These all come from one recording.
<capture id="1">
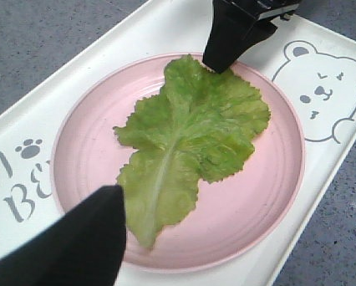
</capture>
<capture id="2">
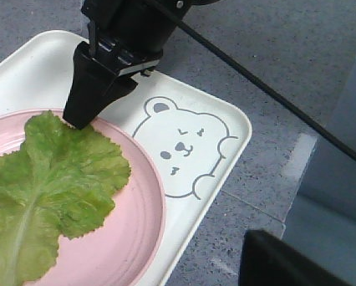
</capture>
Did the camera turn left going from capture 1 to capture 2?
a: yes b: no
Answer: b: no
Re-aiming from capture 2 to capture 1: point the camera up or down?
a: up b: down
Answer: b: down
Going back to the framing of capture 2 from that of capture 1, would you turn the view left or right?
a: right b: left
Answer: a: right
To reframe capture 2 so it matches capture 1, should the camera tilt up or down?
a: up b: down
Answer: b: down
